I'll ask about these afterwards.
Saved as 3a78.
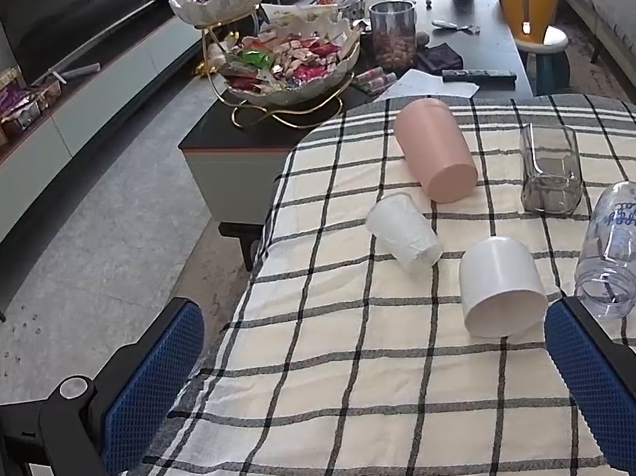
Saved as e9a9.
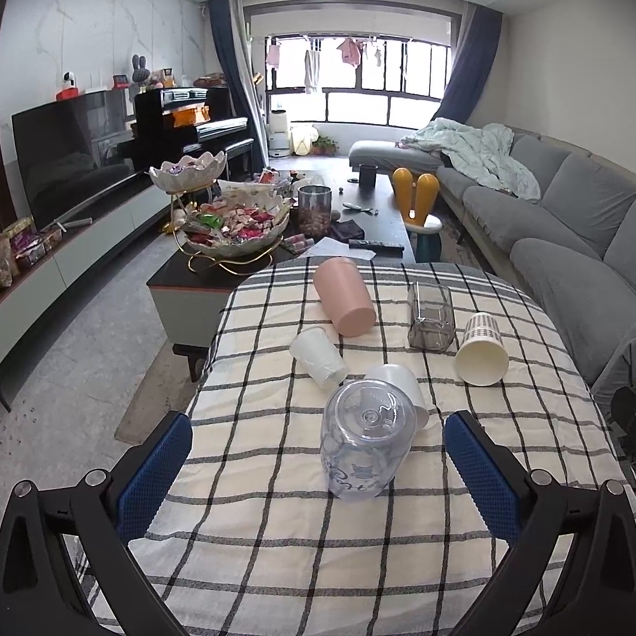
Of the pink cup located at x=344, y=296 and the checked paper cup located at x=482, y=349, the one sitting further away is the pink cup.
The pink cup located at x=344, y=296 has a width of 68mm.
